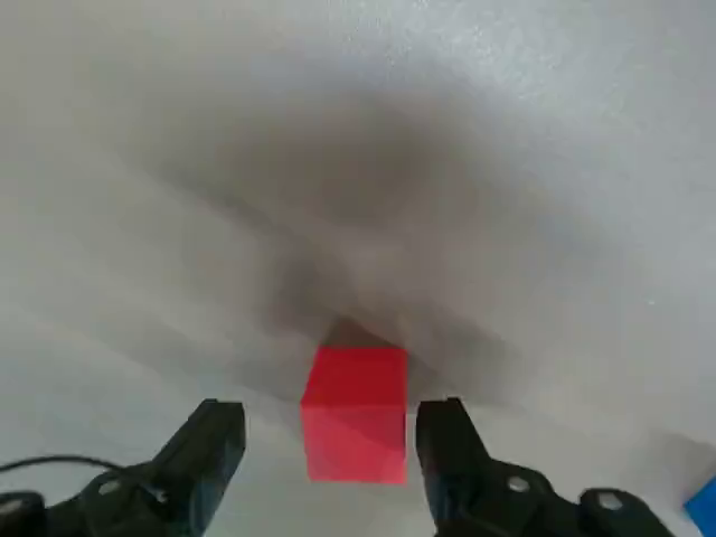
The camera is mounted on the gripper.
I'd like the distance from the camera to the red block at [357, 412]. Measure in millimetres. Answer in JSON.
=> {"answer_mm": 140}
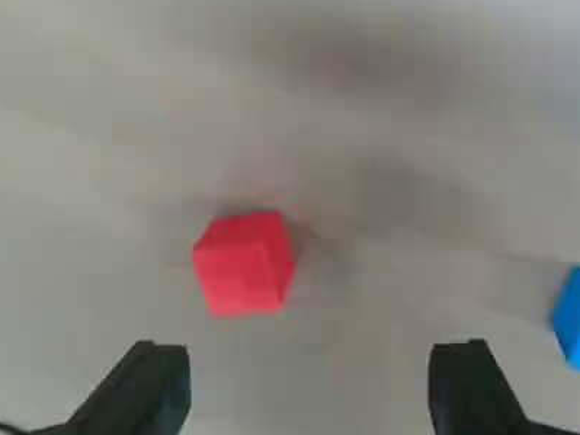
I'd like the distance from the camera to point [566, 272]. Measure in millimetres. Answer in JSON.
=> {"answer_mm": 265}
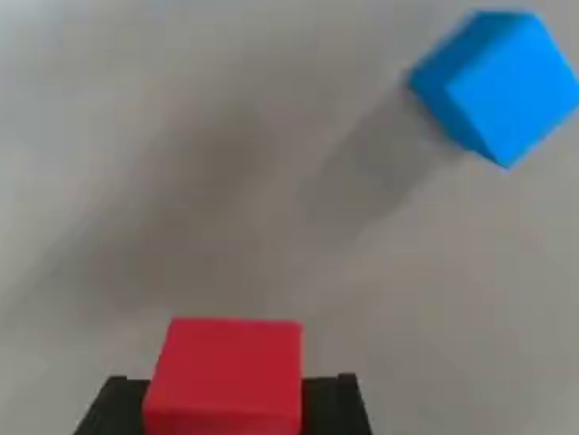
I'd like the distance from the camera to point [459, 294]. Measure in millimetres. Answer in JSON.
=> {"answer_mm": 252}
